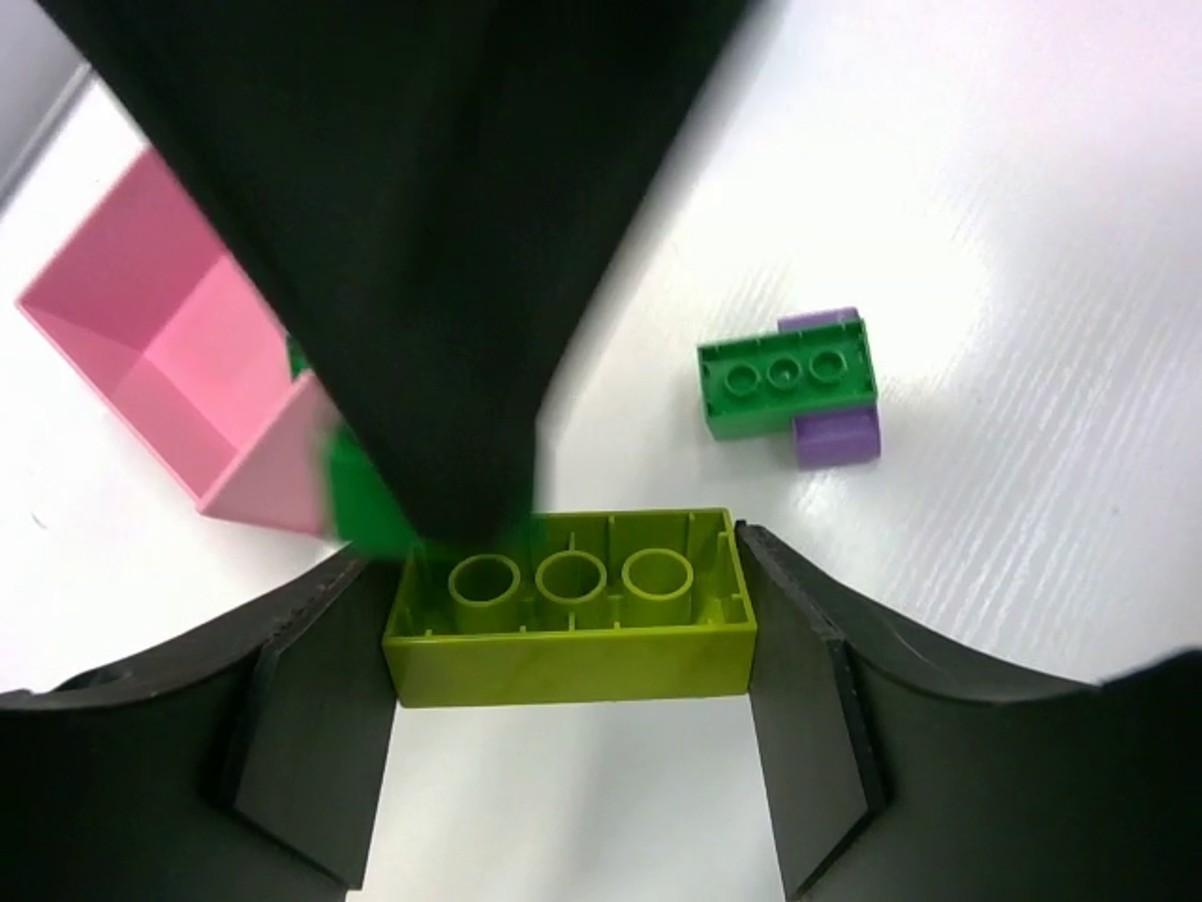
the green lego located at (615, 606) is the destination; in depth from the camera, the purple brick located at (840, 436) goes closer
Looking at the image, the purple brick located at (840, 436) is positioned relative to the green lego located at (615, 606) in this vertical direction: up.
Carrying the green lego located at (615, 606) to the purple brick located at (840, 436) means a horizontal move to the right in the frame.
